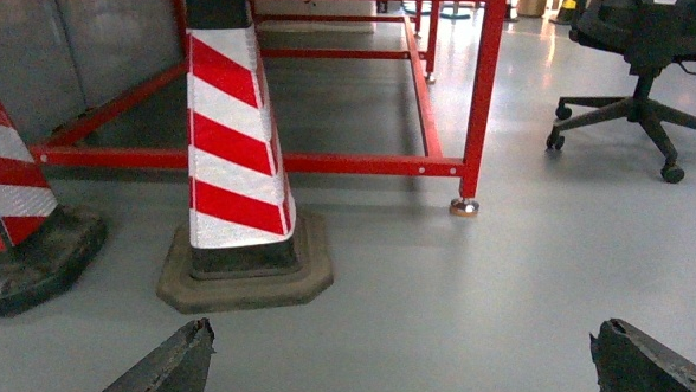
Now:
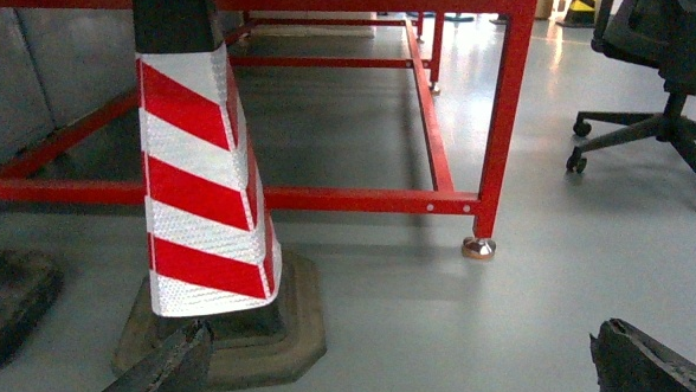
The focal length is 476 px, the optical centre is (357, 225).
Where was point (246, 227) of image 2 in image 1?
[269, 173]
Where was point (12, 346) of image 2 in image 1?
[73, 276]
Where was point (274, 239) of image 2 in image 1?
[289, 191]
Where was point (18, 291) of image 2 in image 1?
[75, 233]
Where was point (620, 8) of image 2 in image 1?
[592, 2]
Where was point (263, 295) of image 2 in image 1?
[282, 232]
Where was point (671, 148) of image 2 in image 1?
[639, 128]
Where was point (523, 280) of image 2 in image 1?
[502, 232]
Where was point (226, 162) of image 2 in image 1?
[255, 118]
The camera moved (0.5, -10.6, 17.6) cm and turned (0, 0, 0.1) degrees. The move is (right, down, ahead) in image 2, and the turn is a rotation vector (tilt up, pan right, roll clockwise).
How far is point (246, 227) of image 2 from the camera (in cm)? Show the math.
Same point in image 1: (269, 173)
Lens distortion: small
With the camera's turn undone = (269, 173) rotated by (0, 0, -0.1) degrees = (269, 173)
Parallax in y = 173 - 227 = -54 px
Pixels from centre = 173 - 225 = -52 px
Depth = (focal length * move down - pixels from centre * move ahead) / parallax = (476 * (-10.6) - (-52) * 17.6) / (-54) = (-5045.6 - (-915.2)) / (-54) = -4130.4 / (-54) = 76.5 cm
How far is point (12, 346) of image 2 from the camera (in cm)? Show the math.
Same point in image 1: (73, 276)
Lens distortion: small
With the camera's turn undone = (73, 276) rotated by (0, 0, -0.1) degrees = (73, 276)
Parallax in y = 276 - 346 = -70 px
Pixels from centre = 276 - 225 = 51 px
Depth = (focal length * move down - pixels from centre * move ahead) / parallax = (476 * (-10.6) - 51 * 17.6) / (-70) = (-5045.6 - 897.6) / (-70) = -5943.2 / (-70) = 84.9 cm
